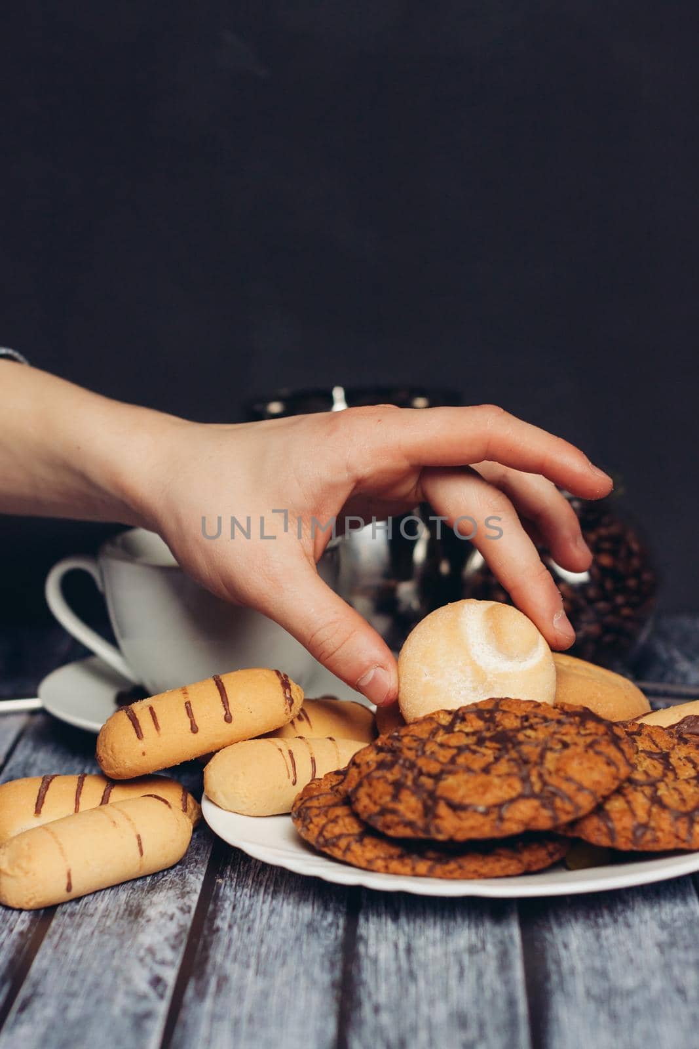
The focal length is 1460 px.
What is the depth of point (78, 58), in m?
0.835
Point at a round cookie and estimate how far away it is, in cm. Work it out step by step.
Location: (487, 770)
Edges: (347, 789), (632, 751)
Size in pixels = sqrt((632 - 347)**2 + (789 - 751)**2) = 288 px
Real size ~ 8.6 cm
Distance from the camera = focal length * real size / size in pixels = 1460 * 8.6 / 288 = 43.6 cm
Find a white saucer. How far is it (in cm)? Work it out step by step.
Location: (104, 684)
Edges: (38, 693), (358, 693)
Size in pixels = 358 - 38 = 320 px
Real size ~ 13.4 cm
Distance from the camera = focal length * real size / size in pixels = 1460 * 13.4 / 320 = 61.1 cm
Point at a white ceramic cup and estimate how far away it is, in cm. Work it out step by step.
Location: (175, 618)
Edges: (47, 582), (321, 669)
Size in pixels = sqrt((321 - 47)**2 + (669 - 582)**2) = 287 px
Real size ~ 11.4 cm
Distance from the camera = focal length * real size / size in pixels = 1460 * 11.4 / 287 = 58.0 cm
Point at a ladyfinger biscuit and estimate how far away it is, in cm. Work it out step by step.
Location: (194, 722)
Edges: (97, 753), (297, 686)
Size in pixels = sqrt((297 - 97)**2 + (753 - 686)**2) = 211 px
Real size ~ 7.1 cm
Distance from the camera = focal length * real size / size in pixels = 1460 * 7.1 / 211 = 49.1 cm
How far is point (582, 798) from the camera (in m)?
0.428
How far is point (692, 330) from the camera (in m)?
0.864
